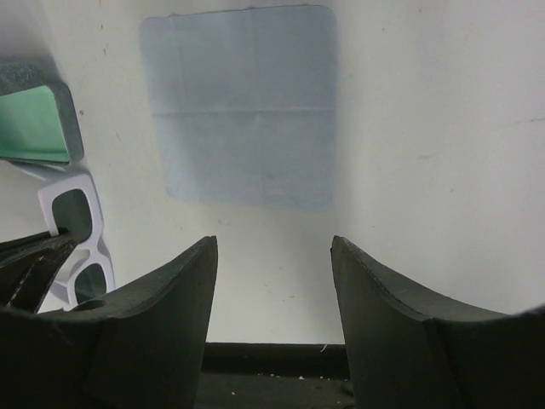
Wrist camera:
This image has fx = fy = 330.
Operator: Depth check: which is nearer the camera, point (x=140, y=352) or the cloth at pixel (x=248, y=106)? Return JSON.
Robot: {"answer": "point (x=140, y=352)"}
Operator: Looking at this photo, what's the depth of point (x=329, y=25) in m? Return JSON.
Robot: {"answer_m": 0.20}
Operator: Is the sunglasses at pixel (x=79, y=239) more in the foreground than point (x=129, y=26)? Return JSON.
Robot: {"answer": false}
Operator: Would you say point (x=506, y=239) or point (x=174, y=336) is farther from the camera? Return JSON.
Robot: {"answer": "point (x=506, y=239)"}
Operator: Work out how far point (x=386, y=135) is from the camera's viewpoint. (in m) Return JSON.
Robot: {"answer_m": 0.22}
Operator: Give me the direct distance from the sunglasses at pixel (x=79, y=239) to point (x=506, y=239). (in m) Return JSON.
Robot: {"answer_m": 0.34}
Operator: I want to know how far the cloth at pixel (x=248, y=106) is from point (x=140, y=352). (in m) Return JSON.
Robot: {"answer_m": 0.19}
